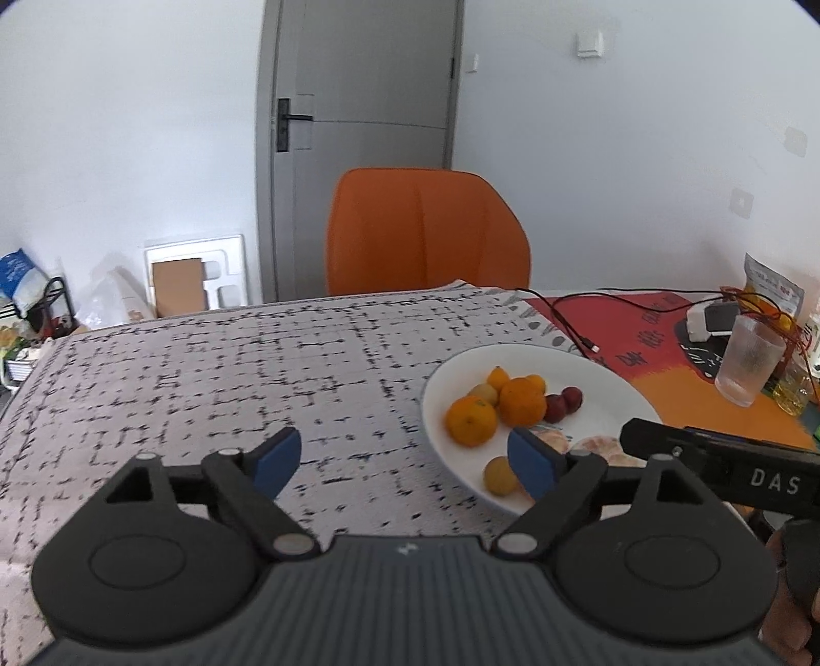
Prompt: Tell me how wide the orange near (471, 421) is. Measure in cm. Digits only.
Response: 3.9

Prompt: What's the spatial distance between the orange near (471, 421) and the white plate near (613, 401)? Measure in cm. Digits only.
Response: 15.1

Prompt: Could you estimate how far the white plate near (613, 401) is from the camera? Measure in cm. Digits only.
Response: 31.4

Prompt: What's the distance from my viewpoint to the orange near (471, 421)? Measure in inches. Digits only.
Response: 10.6

